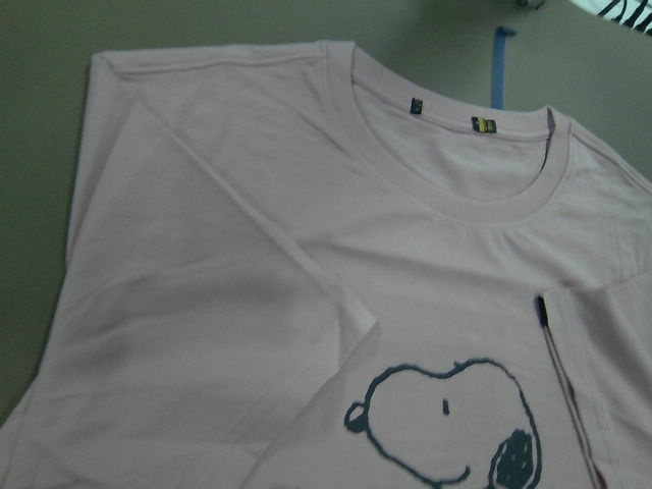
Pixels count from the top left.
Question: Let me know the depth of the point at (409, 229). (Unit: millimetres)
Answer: About 295 millimetres.

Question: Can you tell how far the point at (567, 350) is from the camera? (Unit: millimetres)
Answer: 303 millimetres or so.

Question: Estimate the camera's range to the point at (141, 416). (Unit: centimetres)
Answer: 22.4 centimetres or so.

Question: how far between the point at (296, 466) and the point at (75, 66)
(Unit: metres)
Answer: My estimate is 0.244 metres.

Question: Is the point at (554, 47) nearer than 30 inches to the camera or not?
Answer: Yep.

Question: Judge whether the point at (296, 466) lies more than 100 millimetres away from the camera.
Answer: Yep.

